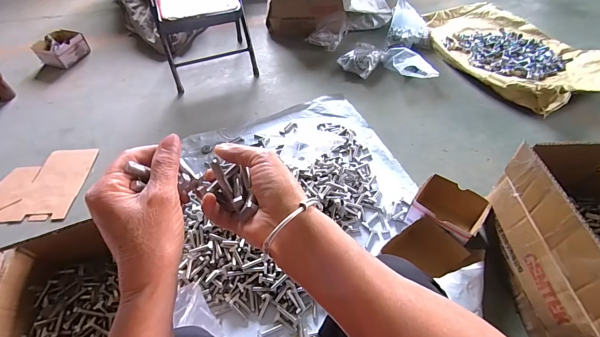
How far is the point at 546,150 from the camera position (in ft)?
2.656

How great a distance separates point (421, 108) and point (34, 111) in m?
1.434

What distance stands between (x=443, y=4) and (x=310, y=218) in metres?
1.670

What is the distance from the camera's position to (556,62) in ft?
3.721

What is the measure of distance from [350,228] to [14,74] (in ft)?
5.149

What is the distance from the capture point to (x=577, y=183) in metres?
0.734

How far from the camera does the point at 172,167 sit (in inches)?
9.83

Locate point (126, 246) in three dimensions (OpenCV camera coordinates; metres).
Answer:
(-0.122, 0.055, 0.218)

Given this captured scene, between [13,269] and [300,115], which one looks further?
[300,115]

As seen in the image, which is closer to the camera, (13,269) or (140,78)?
(13,269)

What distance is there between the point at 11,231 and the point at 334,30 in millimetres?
1347

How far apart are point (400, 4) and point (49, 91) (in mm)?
1458

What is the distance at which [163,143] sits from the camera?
0.255 metres

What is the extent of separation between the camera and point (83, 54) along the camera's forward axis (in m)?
1.372

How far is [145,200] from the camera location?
0.228m

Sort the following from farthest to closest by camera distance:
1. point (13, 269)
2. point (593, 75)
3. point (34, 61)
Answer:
point (34, 61) → point (593, 75) → point (13, 269)

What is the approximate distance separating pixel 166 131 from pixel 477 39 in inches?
52.05

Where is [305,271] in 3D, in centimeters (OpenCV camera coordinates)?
(0.4, 7.9, 23.7)

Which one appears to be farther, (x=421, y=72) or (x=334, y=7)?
(x=334, y=7)

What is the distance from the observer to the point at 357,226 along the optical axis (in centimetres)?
78.6

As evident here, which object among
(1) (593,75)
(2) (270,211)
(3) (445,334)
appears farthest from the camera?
(1) (593,75)

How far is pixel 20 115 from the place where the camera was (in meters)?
1.139

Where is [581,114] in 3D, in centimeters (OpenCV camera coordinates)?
(89.7, -17.4, 95.7)
